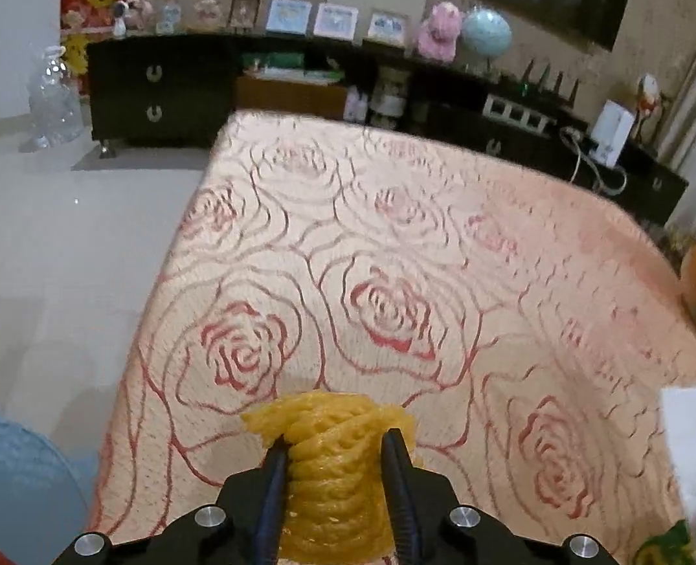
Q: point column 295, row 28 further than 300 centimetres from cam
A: nope
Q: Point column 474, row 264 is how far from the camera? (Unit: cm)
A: The camera is 32.4 centimetres from point column 474, row 264.
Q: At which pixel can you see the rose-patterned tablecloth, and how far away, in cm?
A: column 398, row 252, 31.2 centimetres
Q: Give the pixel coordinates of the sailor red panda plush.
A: I can't see the sailor red panda plush here.
